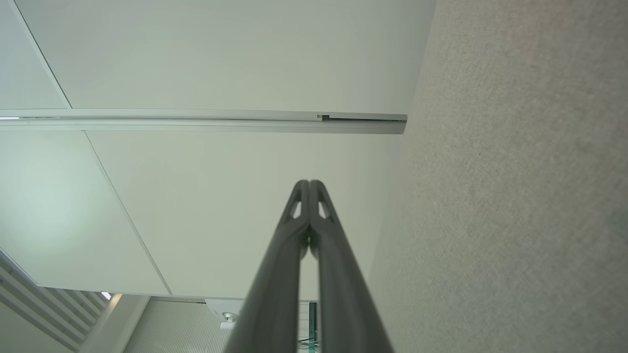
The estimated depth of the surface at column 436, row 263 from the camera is 0.262 m.
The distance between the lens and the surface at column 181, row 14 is 0.561 m.
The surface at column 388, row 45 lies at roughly 0.589 m from the camera.
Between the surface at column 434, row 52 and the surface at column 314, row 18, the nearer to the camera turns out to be the surface at column 434, row 52.
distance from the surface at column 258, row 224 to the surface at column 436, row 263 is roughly 0.812 m
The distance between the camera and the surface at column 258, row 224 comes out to 0.984 m.
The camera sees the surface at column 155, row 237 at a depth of 1.047 m.
